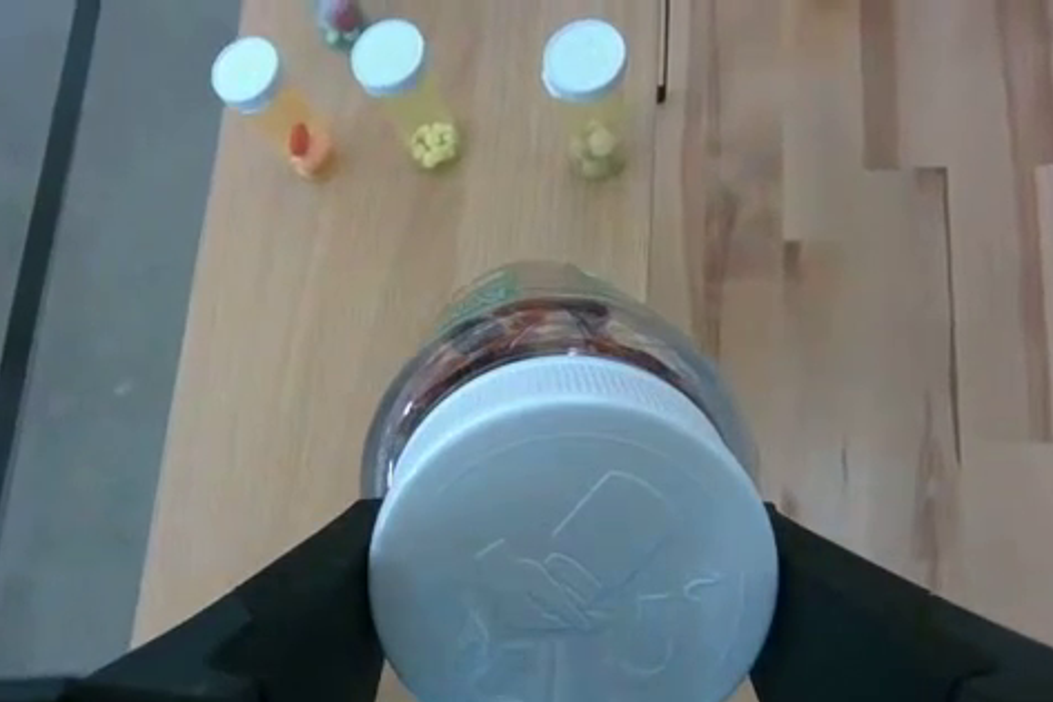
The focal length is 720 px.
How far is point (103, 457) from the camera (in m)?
1.417
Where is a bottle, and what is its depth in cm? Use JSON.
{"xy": [248, 74], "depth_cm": 25.5}
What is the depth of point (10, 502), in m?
1.441
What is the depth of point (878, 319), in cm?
39.2
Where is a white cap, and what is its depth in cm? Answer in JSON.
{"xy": [584, 54], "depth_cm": 22.8}
